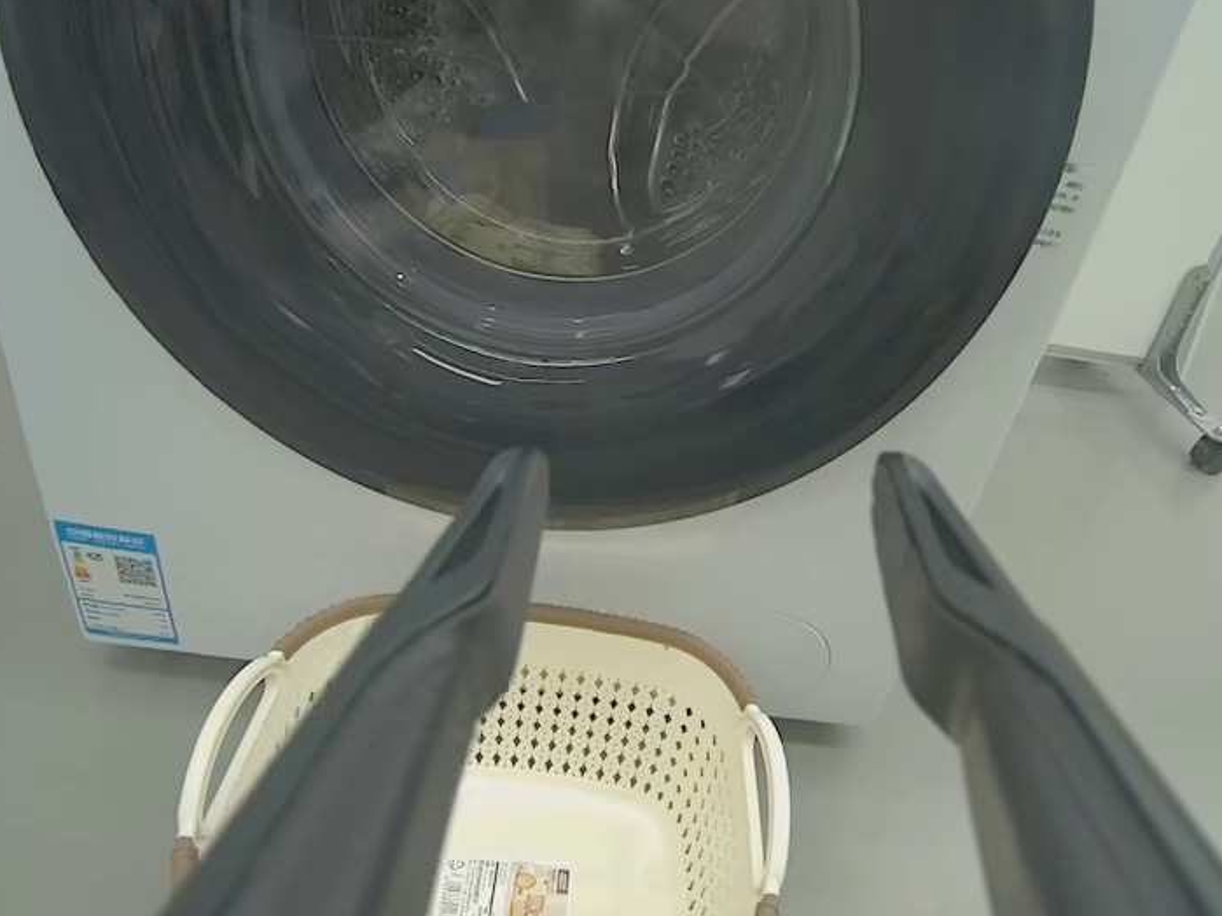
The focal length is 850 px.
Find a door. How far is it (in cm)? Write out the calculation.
Location: (967, 93)
Endpoints: (28, 134), (1070, 134)
Span in the image = 1070 - 28 = 1042 px
Physical span ~ 46.4 cm
Distance = focal length * physical span / span in the image = 850 * 46.4 / 1042 = 37.9 cm
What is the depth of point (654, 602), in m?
0.58
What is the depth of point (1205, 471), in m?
1.15
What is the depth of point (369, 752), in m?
0.07
